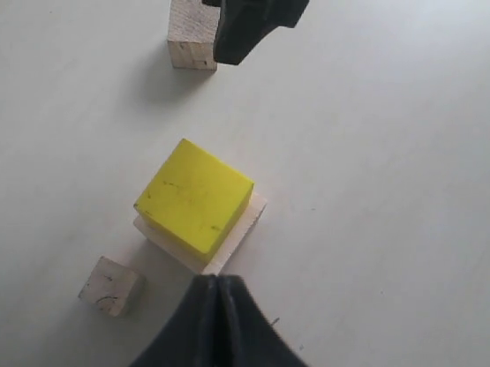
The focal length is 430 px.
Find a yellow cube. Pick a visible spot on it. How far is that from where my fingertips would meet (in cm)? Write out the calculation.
Where the fingertips would meet: pixel (222, 307), depth ≈ 12.0 cm
Yellow cube: pixel (195, 198), depth ≈ 28.9 cm
Forward = object depth − fingertip depth = 28.9 − 12.0 = 16.9 cm
Right of the fingertips ≈ -1.6 cm
Down from the fingertips ≈ -2.8 cm
Straight-line distance = √(forward² + right² + down²) = √(16.9² + (-1.6)² + (-2.8)²) = 17.2 cm
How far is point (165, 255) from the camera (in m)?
0.418
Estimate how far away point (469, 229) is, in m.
0.427
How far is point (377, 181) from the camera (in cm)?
43.9
